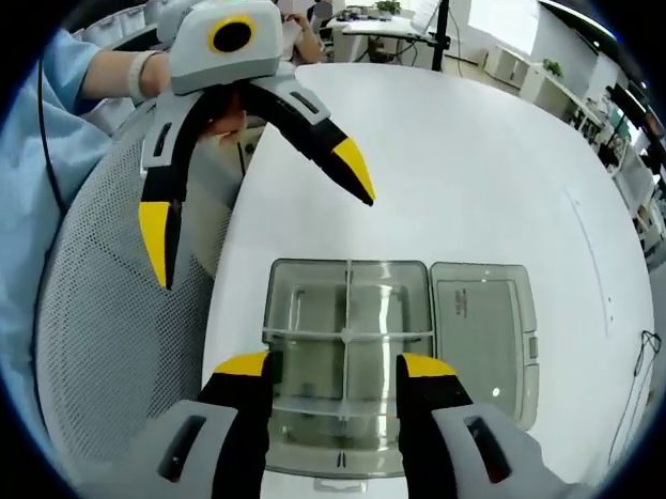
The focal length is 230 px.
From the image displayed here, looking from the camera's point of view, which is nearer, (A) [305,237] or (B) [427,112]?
(A) [305,237]

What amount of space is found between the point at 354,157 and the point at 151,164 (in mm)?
134

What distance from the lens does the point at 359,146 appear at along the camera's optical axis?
0.288m

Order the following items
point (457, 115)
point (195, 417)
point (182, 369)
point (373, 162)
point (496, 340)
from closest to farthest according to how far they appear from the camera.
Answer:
point (195, 417) < point (496, 340) < point (182, 369) < point (373, 162) < point (457, 115)

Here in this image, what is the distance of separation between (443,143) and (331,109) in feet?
0.645

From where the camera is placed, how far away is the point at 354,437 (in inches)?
5.40

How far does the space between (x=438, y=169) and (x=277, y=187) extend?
21.0 centimetres

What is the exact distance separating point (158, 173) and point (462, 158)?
1.151 feet

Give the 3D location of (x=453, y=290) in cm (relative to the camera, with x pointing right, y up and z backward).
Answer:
(9.8, -3.3, -16.3)

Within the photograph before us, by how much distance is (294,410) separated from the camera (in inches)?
5.95

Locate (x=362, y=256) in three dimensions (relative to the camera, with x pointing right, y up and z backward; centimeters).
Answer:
(2.8, -0.7, -21.3)

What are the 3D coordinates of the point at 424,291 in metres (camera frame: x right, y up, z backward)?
(0.068, -0.031, -0.156)

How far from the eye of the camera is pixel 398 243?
0.218m

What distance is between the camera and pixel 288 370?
6.66 inches

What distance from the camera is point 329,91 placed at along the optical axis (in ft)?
1.259

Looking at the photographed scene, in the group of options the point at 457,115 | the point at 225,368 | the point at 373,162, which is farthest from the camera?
the point at 457,115

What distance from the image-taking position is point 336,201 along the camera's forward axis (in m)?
0.246

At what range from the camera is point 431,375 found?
0.076 meters

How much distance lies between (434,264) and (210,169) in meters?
0.263

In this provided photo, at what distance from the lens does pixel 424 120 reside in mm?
320

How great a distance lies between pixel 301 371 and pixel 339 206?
16.9cm

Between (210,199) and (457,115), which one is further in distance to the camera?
(457,115)

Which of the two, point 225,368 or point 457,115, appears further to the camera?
point 457,115
